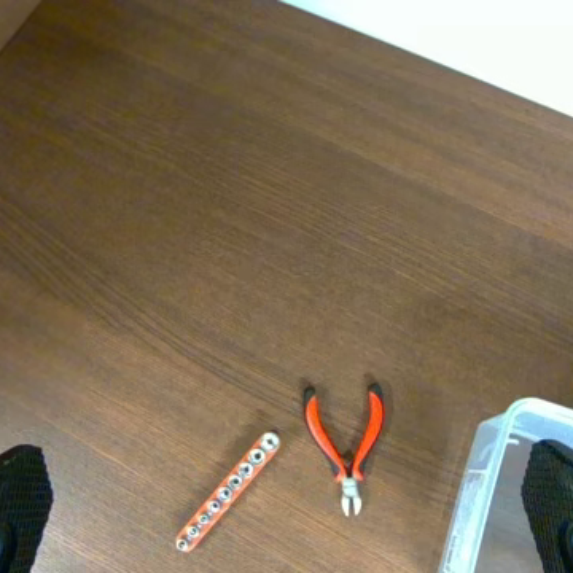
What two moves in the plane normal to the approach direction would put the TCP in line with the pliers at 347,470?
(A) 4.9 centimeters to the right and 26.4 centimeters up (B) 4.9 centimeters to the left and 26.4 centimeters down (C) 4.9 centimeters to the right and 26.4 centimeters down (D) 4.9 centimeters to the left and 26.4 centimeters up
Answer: C
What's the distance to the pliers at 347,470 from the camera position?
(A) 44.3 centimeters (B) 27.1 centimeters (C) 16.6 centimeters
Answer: A
